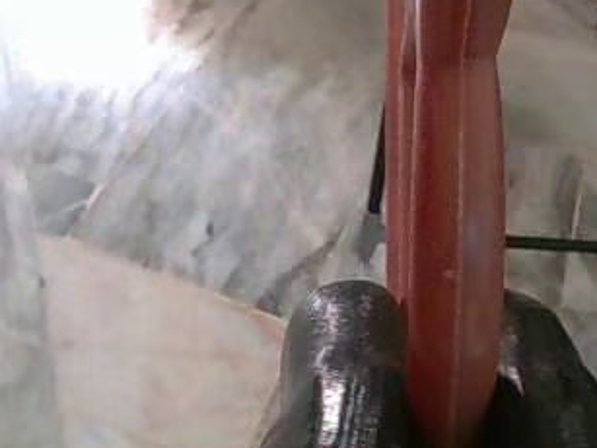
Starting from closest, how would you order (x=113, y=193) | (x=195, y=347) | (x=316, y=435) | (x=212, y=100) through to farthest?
(x=316, y=435)
(x=195, y=347)
(x=113, y=193)
(x=212, y=100)

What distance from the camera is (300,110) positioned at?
3.843 feet

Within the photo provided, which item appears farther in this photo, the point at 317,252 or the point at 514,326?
the point at 317,252

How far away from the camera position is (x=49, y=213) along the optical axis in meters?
0.983

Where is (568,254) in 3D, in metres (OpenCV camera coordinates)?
(0.376, 0.042, 1.062)

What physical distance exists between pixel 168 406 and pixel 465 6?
0.815 meters

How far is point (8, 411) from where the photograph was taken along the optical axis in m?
0.813

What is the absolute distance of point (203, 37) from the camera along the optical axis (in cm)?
124.8

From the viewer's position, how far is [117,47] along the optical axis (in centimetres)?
120.5

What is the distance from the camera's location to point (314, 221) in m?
1.034

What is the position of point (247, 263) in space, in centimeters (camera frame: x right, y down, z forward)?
(-6.0, 5.1, 97.2)

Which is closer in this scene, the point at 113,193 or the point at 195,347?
the point at 195,347

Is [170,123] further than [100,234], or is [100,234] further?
[170,123]

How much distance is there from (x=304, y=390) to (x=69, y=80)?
44.88 inches

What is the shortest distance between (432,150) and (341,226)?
96.8 centimetres

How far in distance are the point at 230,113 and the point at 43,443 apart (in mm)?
536

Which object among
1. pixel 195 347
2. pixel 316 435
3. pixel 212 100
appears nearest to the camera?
pixel 316 435

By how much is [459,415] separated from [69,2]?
129.0cm

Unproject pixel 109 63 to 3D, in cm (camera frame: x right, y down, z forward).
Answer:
(-26.6, -22.7, 117.9)

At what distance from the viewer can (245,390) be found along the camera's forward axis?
86.0 centimetres

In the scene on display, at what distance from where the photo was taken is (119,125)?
3.598 feet

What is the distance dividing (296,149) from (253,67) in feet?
0.589

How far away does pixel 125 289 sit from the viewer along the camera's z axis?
0.926 m
